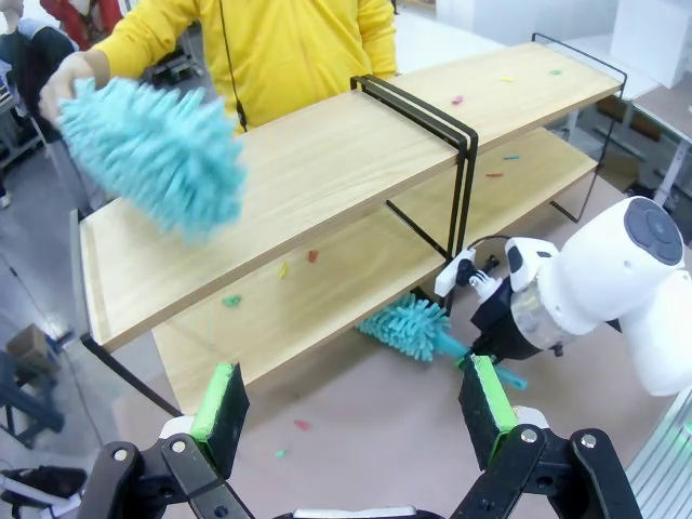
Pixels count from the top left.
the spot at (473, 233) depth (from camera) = 21.8 in
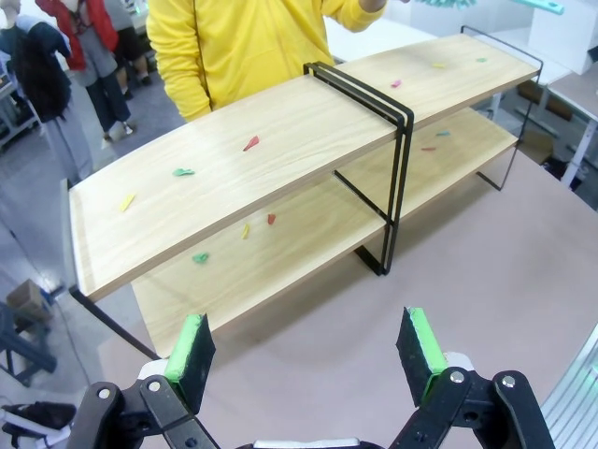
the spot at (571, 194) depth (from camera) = 28.1 in
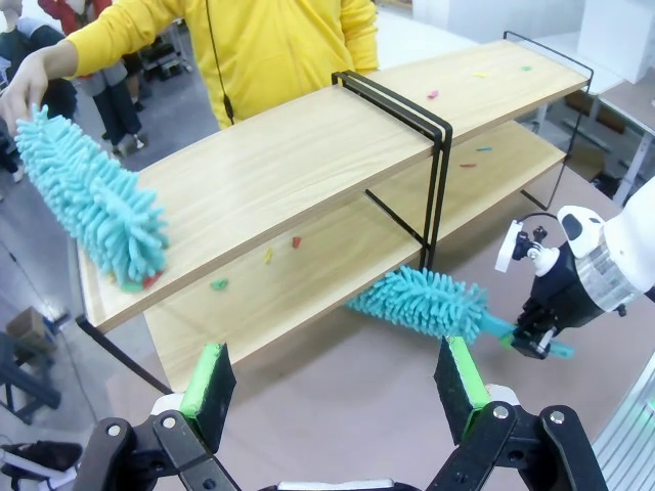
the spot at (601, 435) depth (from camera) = 21.4 in
